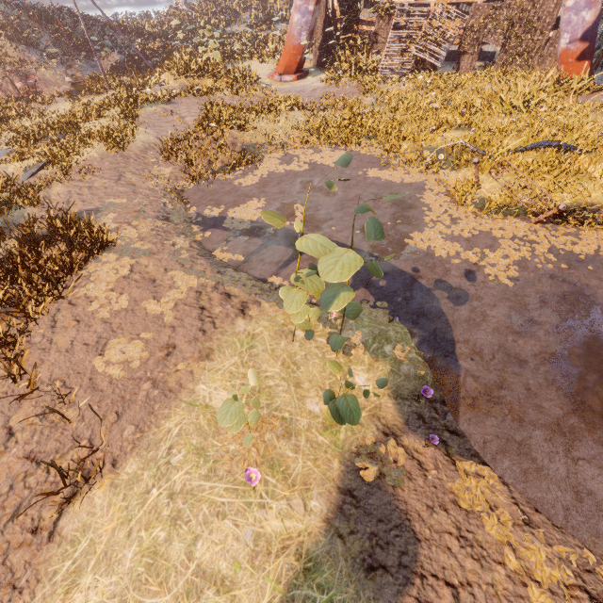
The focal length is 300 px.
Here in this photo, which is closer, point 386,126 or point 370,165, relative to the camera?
point 370,165

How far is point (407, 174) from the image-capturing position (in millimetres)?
10281

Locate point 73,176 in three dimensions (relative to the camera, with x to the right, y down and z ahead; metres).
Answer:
(-7.45, -4.09, 9.87)

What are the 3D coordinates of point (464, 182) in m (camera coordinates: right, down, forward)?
(4.78, -3.51, 8.88)

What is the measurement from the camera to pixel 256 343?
5.25 m

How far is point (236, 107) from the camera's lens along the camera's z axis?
535 inches

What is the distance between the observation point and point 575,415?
15.0 ft

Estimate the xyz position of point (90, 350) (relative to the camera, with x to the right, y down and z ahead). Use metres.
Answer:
(-3.56, 0.84, 5.09)

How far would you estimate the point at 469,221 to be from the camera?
8.18 meters

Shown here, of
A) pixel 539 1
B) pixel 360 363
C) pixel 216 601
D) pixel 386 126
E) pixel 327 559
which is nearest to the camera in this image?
pixel 216 601

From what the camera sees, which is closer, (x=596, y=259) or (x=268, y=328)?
(x=268, y=328)

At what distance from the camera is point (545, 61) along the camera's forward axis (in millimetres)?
15930

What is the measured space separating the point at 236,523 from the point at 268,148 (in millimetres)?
12191

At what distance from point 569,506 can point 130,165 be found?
537 inches

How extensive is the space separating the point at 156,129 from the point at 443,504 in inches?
627

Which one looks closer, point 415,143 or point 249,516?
point 249,516

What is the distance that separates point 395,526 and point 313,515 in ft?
3.26

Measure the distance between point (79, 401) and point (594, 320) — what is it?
357 inches

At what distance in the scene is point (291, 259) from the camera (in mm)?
7359

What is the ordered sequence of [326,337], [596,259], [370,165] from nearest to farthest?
[326,337]
[596,259]
[370,165]

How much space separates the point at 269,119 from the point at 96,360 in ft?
41.0

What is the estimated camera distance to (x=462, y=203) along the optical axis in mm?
8594

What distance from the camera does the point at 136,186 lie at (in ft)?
30.9
